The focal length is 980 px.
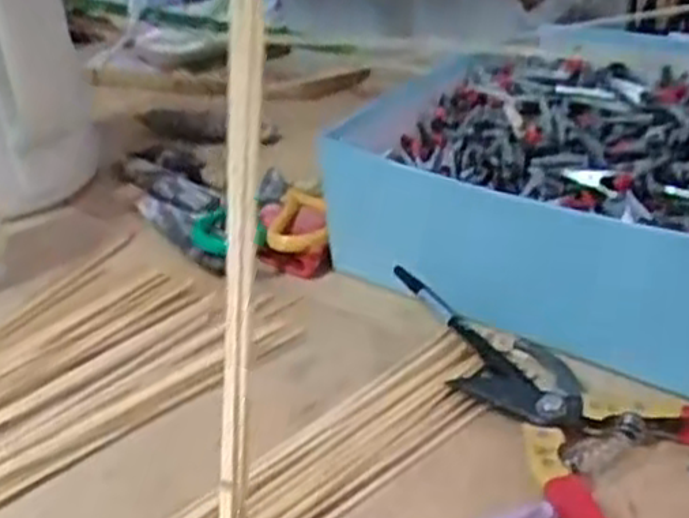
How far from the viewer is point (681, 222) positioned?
2.016 feet

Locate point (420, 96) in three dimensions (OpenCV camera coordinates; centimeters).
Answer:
(5.5, -11.9, 71.0)

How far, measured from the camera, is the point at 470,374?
53.9cm

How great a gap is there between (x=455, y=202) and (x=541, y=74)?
0.677ft

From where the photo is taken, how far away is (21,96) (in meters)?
0.72

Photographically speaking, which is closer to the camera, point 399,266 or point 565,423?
point 565,423

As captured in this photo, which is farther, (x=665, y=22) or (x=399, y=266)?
(x=665, y=22)

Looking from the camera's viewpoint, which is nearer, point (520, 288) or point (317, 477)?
point (317, 477)

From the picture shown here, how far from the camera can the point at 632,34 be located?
2.430 ft

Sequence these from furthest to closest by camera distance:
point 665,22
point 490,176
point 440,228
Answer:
point 665,22, point 490,176, point 440,228

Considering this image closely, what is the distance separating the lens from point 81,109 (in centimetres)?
77.7

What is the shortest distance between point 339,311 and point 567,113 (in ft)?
0.71

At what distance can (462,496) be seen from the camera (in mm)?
473

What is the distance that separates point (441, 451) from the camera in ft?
1.63

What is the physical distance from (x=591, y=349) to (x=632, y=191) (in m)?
0.11

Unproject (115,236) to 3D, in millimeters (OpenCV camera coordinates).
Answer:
(-179, -18, 755)

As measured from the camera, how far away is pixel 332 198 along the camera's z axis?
61.8 cm

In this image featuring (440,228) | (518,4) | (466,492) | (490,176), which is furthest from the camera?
(518,4)

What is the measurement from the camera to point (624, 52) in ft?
2.40

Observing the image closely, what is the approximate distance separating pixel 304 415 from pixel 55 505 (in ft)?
0.44

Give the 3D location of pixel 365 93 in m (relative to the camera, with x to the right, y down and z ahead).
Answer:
(0.021, -0.165, 0.971)

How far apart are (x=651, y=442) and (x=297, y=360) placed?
0.650ft

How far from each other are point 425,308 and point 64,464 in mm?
230
